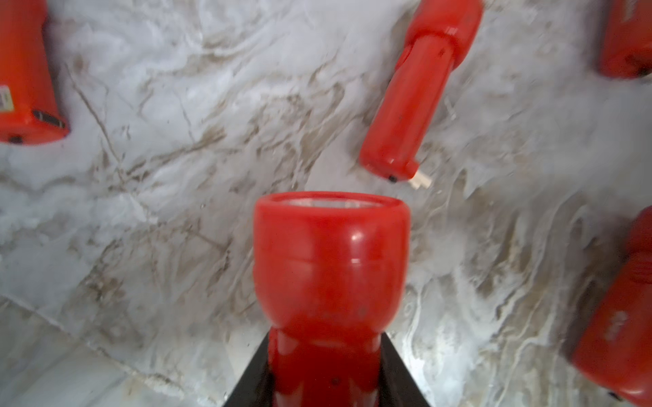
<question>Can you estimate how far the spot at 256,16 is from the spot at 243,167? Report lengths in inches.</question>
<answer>4.7</answer>
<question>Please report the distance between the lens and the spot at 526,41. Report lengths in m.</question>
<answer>0.192</answer>
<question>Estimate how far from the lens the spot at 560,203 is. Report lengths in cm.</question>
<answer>17.7</answer>
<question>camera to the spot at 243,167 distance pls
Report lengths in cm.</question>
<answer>17.1</answer>
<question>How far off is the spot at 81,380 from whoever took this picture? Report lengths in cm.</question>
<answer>15.1</answer>
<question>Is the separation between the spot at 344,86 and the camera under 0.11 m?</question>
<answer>No</answer>
